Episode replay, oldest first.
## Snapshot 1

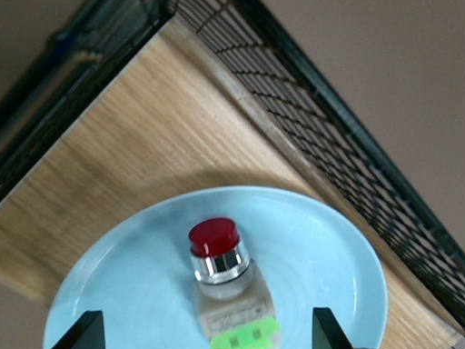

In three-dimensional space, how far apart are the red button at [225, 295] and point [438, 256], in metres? 0.092
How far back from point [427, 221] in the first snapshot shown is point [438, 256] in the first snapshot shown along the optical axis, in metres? 0.023
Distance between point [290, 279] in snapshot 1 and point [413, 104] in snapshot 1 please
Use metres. 0.255
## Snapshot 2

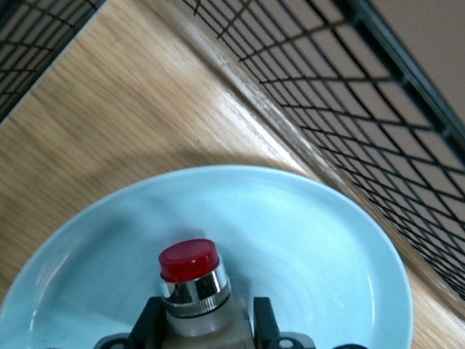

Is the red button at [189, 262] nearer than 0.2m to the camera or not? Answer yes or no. Yes.
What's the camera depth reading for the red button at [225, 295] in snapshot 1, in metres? 0.165
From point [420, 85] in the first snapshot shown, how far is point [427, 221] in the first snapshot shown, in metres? 0.311
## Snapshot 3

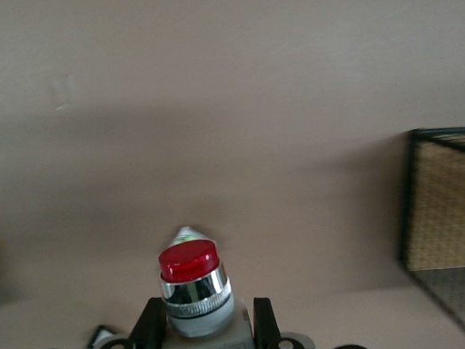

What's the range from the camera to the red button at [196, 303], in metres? 0.130
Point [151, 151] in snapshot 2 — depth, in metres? 0.144
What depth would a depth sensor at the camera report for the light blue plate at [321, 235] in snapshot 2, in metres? 0.163
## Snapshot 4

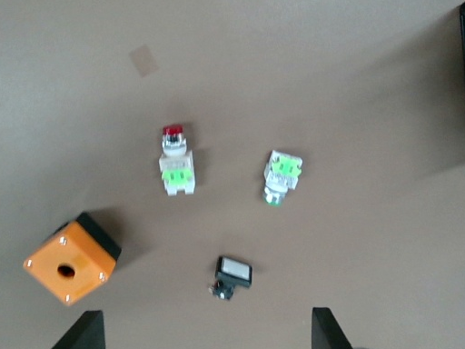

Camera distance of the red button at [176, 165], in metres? 0.413
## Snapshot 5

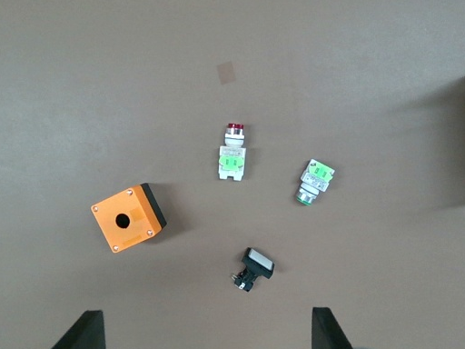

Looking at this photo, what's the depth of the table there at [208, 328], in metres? 0.577
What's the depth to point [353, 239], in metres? 0.538
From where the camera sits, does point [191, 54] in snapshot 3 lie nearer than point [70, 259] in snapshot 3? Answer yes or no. Yes.
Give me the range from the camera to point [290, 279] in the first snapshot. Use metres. 0.202
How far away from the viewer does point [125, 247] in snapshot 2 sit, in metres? 0.149
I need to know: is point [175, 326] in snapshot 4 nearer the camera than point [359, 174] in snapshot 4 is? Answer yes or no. No.
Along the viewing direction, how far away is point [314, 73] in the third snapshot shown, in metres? 0.348
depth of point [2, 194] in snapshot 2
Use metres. 0.138
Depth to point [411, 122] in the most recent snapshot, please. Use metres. 0.512
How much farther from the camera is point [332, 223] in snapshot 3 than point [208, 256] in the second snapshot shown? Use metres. 0.256
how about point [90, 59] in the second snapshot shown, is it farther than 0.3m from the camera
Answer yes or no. No.
